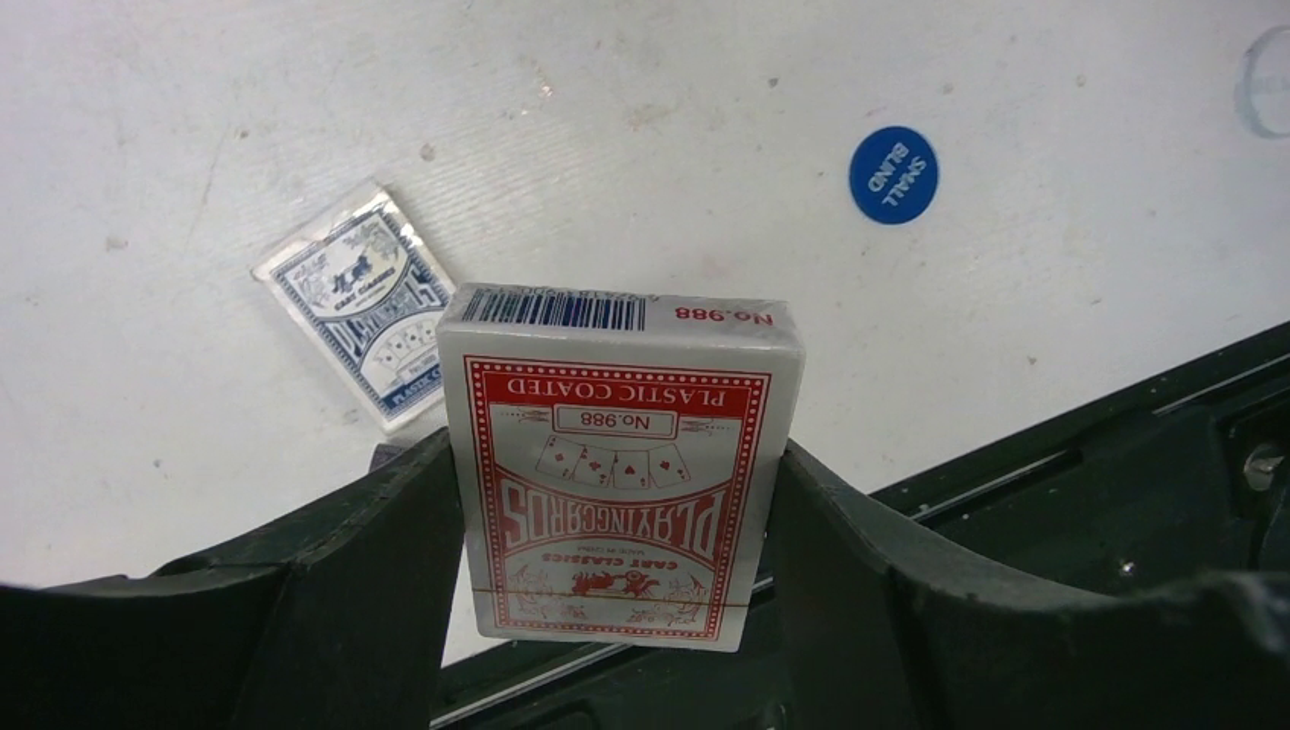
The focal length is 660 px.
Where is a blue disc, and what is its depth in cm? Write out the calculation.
Position in the image: (893, 160)
Opposite edges: (893, 126), (893, 224)
Apparent size = 224 - 126 = 98 px
True size ≈ 4.8 cm
Depth = focal length · true size / apparent size = 660 · 4.8 / 98 = 32.3 cm
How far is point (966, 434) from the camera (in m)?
0.370
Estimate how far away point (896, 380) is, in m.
0.356
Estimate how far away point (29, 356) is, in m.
0.279
